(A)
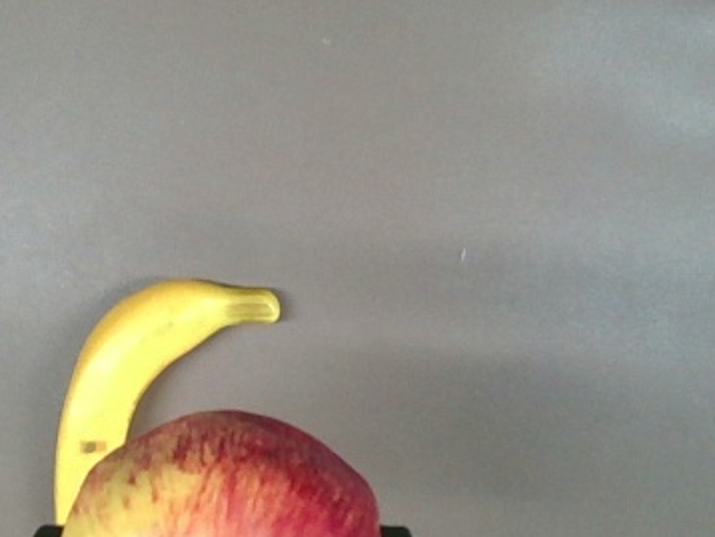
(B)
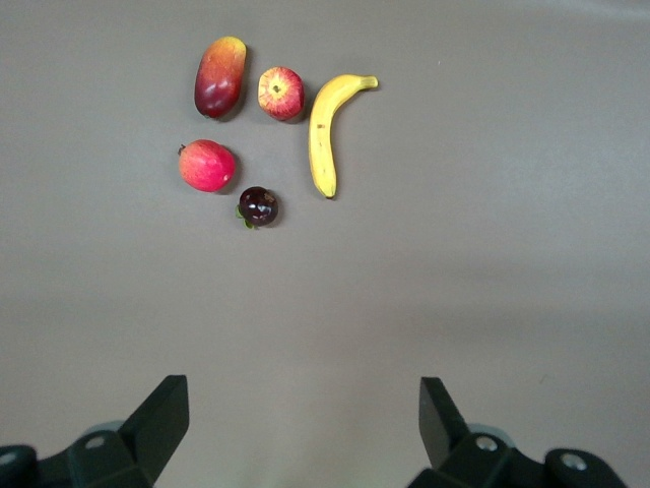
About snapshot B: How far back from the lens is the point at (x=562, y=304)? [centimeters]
about 61.9 centimetres
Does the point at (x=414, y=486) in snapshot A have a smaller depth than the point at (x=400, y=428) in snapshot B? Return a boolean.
true
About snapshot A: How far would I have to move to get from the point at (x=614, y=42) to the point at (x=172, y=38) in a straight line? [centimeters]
about 22.7 centimetres
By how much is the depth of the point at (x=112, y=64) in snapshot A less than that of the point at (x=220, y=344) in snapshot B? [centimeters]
28.4 centimetres
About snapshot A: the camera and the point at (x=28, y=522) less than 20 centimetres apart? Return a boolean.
false
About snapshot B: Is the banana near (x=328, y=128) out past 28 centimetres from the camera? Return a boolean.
true
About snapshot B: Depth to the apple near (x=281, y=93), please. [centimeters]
about 55.7 centimetres
